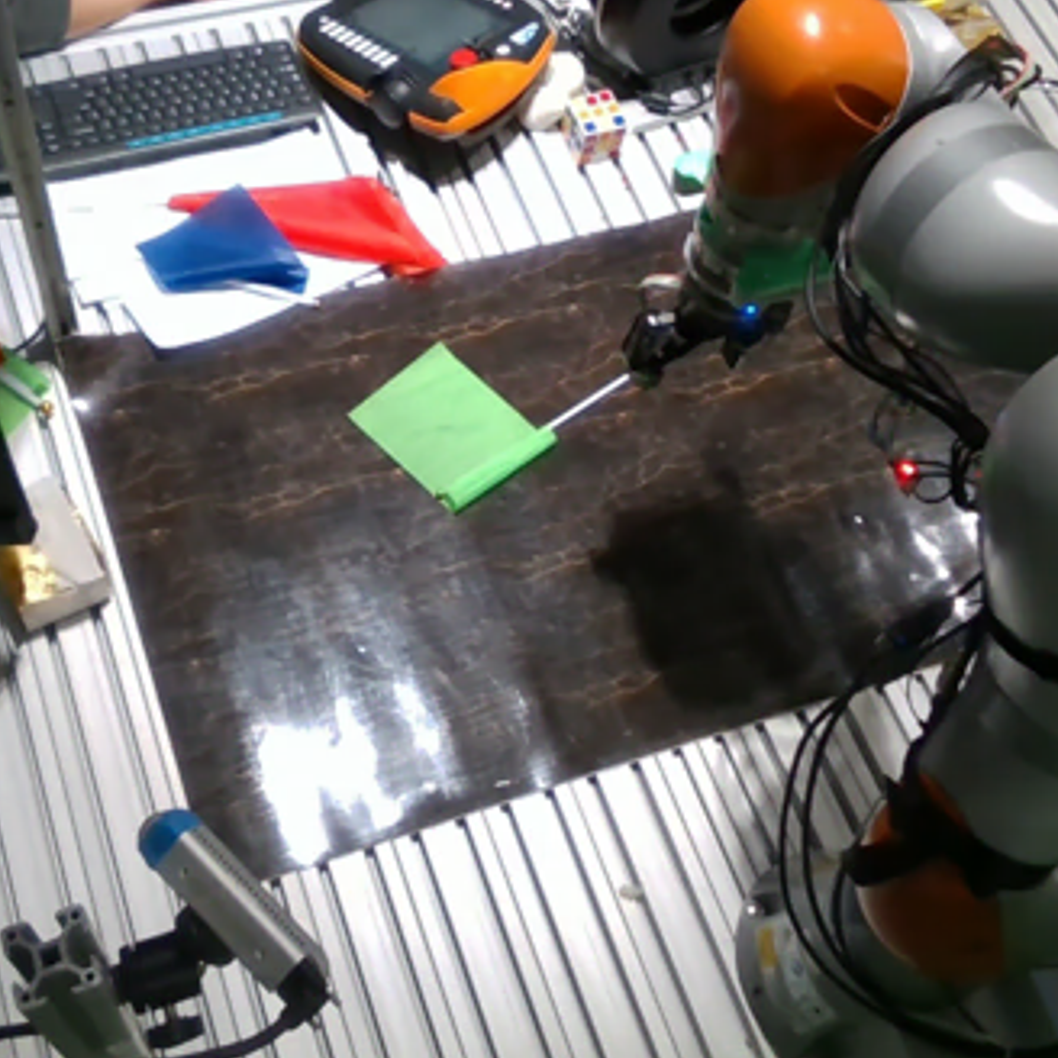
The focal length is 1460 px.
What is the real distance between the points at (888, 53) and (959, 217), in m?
0.189
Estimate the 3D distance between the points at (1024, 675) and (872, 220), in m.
0.284
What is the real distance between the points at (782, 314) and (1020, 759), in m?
0.523
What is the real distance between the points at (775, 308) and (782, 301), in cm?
1.2
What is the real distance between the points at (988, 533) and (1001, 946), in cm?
32.0
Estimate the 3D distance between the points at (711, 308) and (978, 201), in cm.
38.3
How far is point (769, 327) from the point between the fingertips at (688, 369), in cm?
8.3
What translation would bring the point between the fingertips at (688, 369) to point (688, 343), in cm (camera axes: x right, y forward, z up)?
-1.2, -8.2, 1.2
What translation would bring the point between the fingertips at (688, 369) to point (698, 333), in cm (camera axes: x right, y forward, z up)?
-0.5, -8.8, 2.0
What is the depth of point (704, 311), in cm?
120.8
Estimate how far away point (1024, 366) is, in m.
0.855
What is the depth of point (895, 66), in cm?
96.6
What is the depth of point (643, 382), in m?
1.315
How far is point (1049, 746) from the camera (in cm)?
85.6
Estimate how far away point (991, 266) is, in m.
0.823
